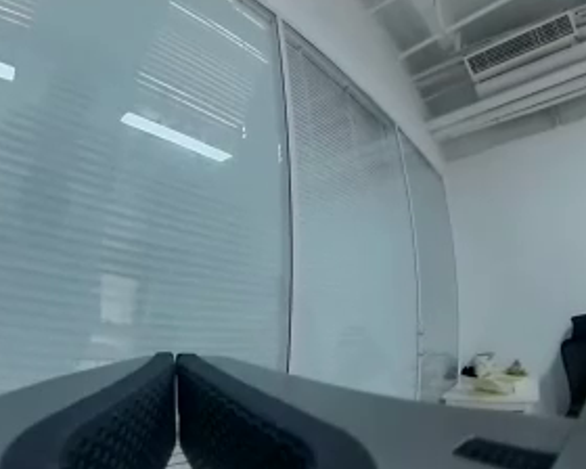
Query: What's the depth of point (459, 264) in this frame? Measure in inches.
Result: Point (459, 264) sits about 99.2 in away.
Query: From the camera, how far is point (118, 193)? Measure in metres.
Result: Roughly 0.498 m.
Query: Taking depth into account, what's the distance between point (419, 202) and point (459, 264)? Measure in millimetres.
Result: Straight line: 896 mm.
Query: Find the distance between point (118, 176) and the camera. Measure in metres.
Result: 0.502 m from the camera.
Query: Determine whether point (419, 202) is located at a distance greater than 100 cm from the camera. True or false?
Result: true
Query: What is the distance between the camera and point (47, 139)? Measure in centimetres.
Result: Estimated at 39.6 cm.
